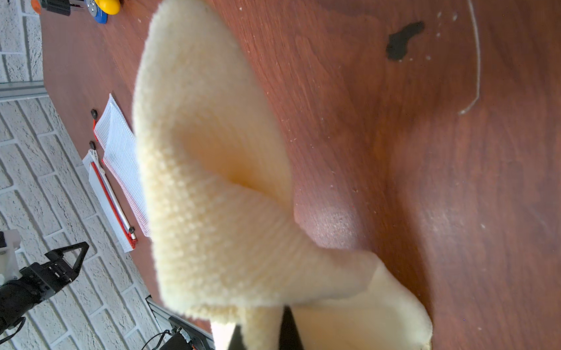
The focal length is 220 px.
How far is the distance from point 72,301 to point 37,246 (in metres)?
0.182

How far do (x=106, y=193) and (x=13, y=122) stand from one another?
1.370ft

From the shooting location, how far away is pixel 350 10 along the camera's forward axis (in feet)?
0.392

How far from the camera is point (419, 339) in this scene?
0.147m

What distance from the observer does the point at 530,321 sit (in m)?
0.122

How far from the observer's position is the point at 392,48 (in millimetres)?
115

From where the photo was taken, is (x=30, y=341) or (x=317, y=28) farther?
(x=30, y=341)

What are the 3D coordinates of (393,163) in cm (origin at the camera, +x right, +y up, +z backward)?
(6.6, 0.7, -13.4)

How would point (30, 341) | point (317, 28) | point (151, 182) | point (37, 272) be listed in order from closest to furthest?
point (151, 182) < point (317, 28) < point (37, 272) < point (30, 341)

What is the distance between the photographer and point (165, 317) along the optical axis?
65.9cm

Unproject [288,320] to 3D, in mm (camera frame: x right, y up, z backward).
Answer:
(2, -42, -69)

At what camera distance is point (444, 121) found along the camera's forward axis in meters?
0.113

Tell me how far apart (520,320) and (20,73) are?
1063mm

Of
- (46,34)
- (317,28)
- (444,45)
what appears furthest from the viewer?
(46,34)

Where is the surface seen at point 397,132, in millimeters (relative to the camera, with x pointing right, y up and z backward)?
(65, 22, -127)

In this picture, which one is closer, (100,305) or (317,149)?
(317,149)

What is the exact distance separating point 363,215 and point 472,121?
77mm

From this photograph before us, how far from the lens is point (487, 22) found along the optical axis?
9.4cm

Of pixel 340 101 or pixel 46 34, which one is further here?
pixel 46 34

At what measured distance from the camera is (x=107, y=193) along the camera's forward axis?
1.836ft

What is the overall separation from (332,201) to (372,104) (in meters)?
0.069

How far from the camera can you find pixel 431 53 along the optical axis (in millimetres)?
107

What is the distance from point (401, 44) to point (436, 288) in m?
0.137
